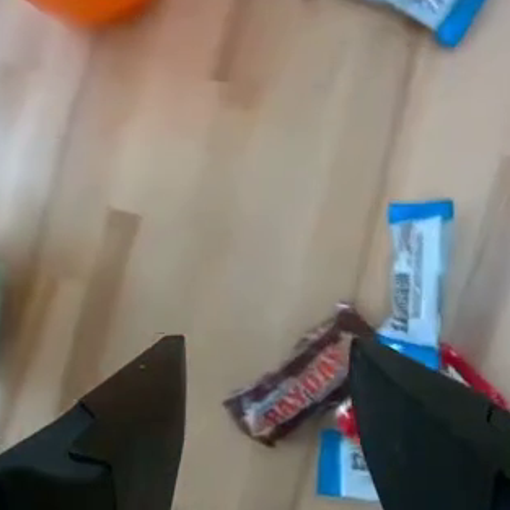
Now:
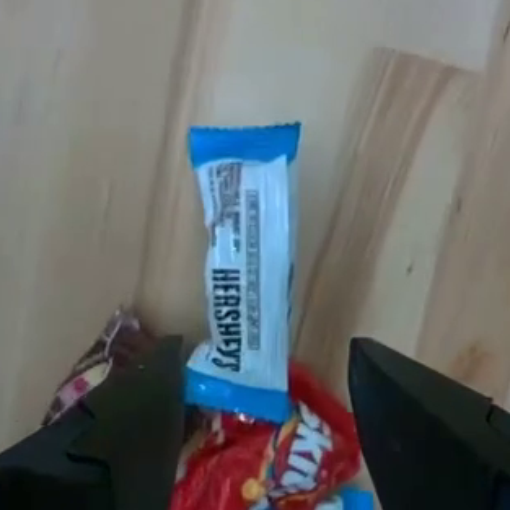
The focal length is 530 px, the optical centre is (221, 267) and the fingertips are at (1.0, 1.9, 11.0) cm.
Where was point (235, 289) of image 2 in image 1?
[407, 285]
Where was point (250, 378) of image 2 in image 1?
[414, 338]
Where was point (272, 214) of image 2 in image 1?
[431, 246]
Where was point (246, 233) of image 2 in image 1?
[415, 257]
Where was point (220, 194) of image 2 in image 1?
[401, 236]
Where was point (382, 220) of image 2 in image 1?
out of view
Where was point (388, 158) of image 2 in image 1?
out of view
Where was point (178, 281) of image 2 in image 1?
[378, 284]
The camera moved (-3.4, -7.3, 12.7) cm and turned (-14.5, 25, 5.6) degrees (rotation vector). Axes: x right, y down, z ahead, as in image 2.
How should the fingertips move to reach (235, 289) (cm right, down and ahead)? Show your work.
In image 1: (407, 285)
Lens distortion: small
Without the rotation = (407, 285) rotated by (14.5, -25, -5.6) degrees = (163, 143)
Parallax in y = 143 − 289 = -146 px
Pixels from centre = 143 − 267 = -124 px
Depth = (focal length × move down − pixels from centre × move ahead) / parallax = (530 × (-7.3) − (-124) × 12.7) / (-146) = (-3869 − (-1574.8)) / (-146) = -2294.2 / (-146) = 15.7 cm
Right of the camera = (x − centre x) × depth / focal length = (235 − 221) × 15.7 / 530 = 0.4 cm
Down from the camera = (y − centre y) × depth / focal length = (289 − 267) × 15.7 / 530 = 0.7 cm
Offset = (right, down, depth) − fingertips = (0.4, 0.7, 15.7) − (1.0, 1.9, 11.0) = (-0.6, -1.2, 4.7) cm
Between the fingers? no
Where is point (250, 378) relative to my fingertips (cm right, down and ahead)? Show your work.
In image 1: (414, 338)
Lens distortion: small
Without the rotation = (414, 338) rotated by (14.5, -25, -5.6) degrees = (173, 194)
Parallax in y = 194 − 378 = -184 px
Pixels from centre = 194 − 267 = -73 px
Depth = (focal length × move down − pixels from centre × move ahead) / parallax = (530 × (-7.3) − (-73) × 12.7) / (-184) = (-3869 − (-927.1)) / (-184) = -2941.9 / (-184) = 16.0 cm
Right of the camera = (x − centre x) × depth / focal length = (250 − 221) × 16.0 / 530 = 0.9 cm
Down from the camera = (y − centre y) × depth / focal length = (378 − 267) × 16.0 / 530 = 3.4 cm
Offset = (right, down, depth) − fingertips = (0.9, 3.4, 16.0) − (1.0, 1.9, 11.0) = (-0.1, 1.5, 5.0) cm
Between the fingers? no
